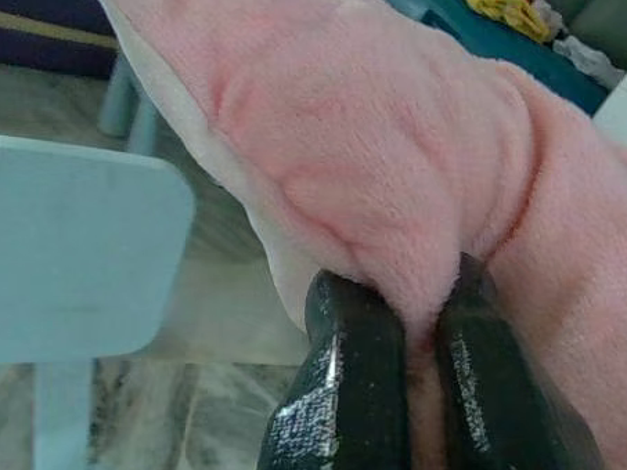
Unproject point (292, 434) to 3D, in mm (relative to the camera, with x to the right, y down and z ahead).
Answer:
(-2, 22, 62)

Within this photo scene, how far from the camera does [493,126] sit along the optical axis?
0.344 feet

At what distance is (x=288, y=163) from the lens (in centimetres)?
9.0

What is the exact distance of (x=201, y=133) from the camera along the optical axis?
10.2 centimetres

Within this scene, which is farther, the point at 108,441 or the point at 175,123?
the point at 108,441

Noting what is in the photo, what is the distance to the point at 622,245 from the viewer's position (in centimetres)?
9.3

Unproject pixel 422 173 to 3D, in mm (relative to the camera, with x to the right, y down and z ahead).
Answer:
(17, -9, 85)

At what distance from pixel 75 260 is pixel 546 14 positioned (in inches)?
47.84

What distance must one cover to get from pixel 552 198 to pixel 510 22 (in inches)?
41.47

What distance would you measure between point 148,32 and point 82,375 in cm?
50.2

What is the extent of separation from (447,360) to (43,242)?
449 millimetres

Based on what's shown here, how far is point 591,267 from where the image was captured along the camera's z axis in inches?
3.62

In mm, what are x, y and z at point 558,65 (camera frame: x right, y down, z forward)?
(461, -320, 1030)

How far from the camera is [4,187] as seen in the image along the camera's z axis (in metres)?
0.428

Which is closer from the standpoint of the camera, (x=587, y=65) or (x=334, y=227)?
(x=334, y=227)

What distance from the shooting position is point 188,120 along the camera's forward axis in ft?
0.341

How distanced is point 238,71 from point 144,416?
3.433 feet

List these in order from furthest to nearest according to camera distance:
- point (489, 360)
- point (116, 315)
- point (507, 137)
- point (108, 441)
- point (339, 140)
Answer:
point (108, 441)
point (116, 315)
point (507, 137)
point (339, 140)
point (489, 360)

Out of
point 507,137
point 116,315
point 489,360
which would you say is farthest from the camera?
point 116,315

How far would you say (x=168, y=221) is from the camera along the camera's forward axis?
0.488 meters

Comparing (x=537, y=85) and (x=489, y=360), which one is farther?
(x=537, y=85)

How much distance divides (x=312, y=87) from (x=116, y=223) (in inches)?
16.24

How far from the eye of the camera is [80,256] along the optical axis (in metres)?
0.474
